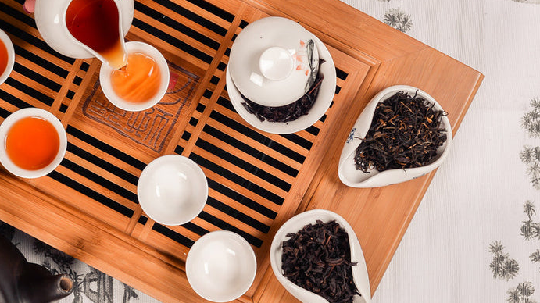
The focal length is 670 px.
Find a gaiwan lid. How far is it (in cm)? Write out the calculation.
Pixel: (273, 62)
Edge pixels: (248, 99), (298, 23)
Apparent span = √((298 − 248)² + (99 − 23)²) = 91 px
Real span ≈ 7.2 cm
Distance from the camera = focal length × real span / apparent span = 670 × 7.2 / 91 = 53.0 cm
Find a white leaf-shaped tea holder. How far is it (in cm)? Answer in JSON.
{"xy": [315, 297], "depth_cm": 54.1}
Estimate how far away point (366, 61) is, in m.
0.586
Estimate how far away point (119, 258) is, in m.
0.569
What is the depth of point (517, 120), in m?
0.713
